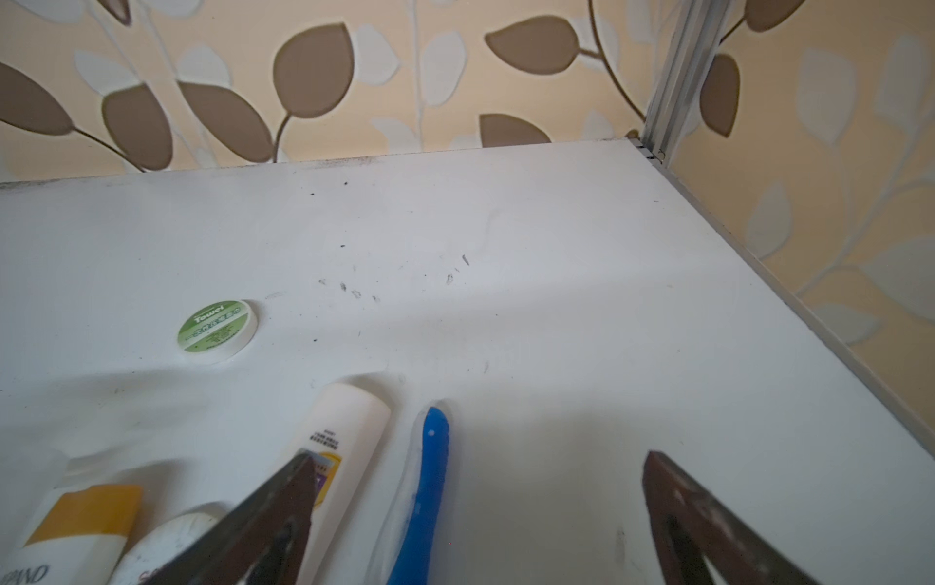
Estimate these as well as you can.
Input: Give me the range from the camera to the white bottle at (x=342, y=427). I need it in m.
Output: 0.179 metres from the camera.
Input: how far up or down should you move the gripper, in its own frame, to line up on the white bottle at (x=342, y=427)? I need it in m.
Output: Move the gripper 0.056 metres down.
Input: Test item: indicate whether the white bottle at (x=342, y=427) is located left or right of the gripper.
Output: I'd say left.
